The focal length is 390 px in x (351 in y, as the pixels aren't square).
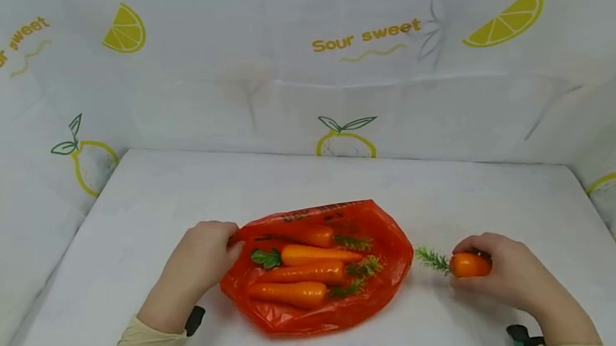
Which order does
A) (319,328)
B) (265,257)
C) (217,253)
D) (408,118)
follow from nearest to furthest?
(217,253) < (319,328) < (265,257) < (408,118)

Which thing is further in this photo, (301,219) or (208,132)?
(208,132)

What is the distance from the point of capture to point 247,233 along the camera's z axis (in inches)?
25.48

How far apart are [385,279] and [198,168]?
472 mm

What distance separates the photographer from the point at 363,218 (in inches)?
27.66

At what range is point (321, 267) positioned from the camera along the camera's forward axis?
2.243 feet

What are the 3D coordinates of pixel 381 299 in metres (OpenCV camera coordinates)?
(0.109, 0.208, 0.634)

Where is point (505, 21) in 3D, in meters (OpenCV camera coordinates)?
(0.305, -0.259, 0.596)

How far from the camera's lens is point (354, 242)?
723 mm

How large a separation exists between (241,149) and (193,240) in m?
0.370

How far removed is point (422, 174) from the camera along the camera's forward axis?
87.2cm

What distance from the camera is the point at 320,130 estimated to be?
807 mm

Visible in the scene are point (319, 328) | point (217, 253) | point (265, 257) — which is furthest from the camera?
point (265, 257)

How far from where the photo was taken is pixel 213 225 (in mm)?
590

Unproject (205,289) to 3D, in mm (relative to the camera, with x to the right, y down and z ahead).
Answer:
(-138, 172, 547)

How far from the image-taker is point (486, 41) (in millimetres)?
631

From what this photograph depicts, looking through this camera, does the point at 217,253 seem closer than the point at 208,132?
Yes

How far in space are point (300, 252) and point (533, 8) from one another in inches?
22.16

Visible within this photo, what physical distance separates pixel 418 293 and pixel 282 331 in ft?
0.750

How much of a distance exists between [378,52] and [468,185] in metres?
0.397

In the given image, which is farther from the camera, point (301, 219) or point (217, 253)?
point (301, 219)

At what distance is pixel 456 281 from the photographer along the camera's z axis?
629 millimetres

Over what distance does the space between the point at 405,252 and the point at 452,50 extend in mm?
367
